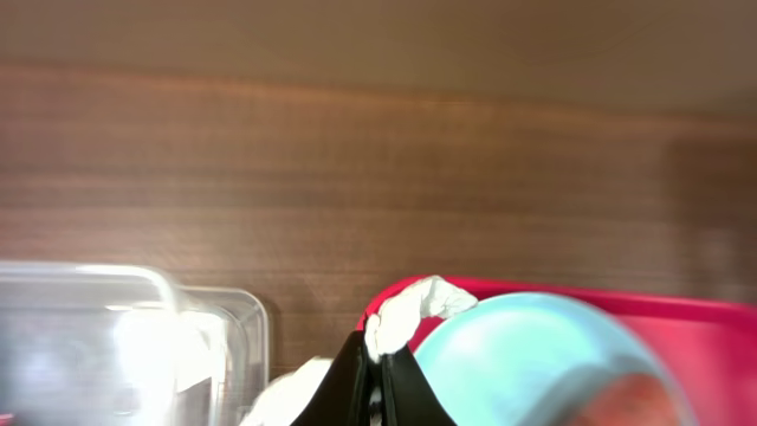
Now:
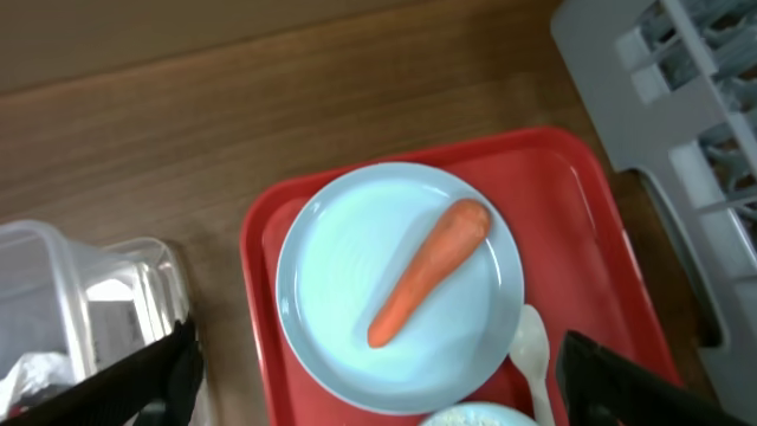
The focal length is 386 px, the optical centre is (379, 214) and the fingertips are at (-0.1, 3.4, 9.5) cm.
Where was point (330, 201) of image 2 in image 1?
[471, 318]
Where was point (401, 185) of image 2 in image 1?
[561, 323]
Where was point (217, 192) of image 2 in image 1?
[337, 258]
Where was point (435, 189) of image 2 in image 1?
[603, 343]
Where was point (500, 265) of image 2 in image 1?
out of view
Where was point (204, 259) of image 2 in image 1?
[299, 334]
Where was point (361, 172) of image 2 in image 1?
[525, 296]
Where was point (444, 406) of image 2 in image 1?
out of view
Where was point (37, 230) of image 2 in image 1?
[152, 278]
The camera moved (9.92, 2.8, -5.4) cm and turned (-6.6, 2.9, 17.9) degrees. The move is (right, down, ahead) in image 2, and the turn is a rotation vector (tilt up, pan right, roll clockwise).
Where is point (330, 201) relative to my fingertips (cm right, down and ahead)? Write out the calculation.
In image 1: (471, 318)
Lens distortion: small
Without the rotation = (471, 318) rotated by (6.6, -2.9, -17.9) degrees = (469, 242)
Shift in x = 469 - 330 = 139 px
Pixels from centre = 469 - 379 = 90 px
Depth = (focal length · move right - pixels from centre · move ahead) / shift = (386 · 9.92 - 90 · (-5.4)) / 139 = (3829.12 - (-486)) / 139 = 4315.12 / 139 = 31.0 cm
Right of the camera = (x - centre x) · depth / focal length = (330 - 379) · 31.0 / 386 = -3.9 cm
Down from the camera = (y - centre y) · depth / focal length = (201 - 214) · 31.0 / 386 = -1.0 cm
From the fingertips = (right, down, depth) - fingertips = (-3.9, -1.0, 31.0) - (-0.1, 3.4, 9.5) = (-3.8, -4.4, 21.5) cm
If I closed now, would that point be between the fingertips? no
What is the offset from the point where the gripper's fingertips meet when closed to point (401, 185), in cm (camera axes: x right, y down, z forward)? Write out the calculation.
In image 1: (561, 323)
Lens distortion: small
Without the rotation = (561, 323) rotated by (6.6, -2.9, -17.9) degrees = (552, 220)
Shift in x = 552 - 401 = 151 px
Pixels from centre = 552 - 379 = 173 px
Depth = (focal length · move right - pixels from centre · move ahead) / shift = (386 · 9.92 - 173 · (-5.4)) / 151 = (3829.12 - (-934.2)) / 151 = 4763.32 / 151 = 31.5 cm
Right of the camera = (x - centre x) · depth / focal length = (401 - 379) · 31.5 / 386 = 1.8 cm
Down from the camera = (y - centre y) · depth / focal length = (185 - 214) · 31.5 / 386 = -2.4 cm
From the fingertips = (right, down, depth) - fingertips = (1.8, -2.4, 31.5) - (-0.1, 3.4, 9.5) = (1.9, -5.8, 22.0) cm
If I closed now, would that point be between the fingertips? no
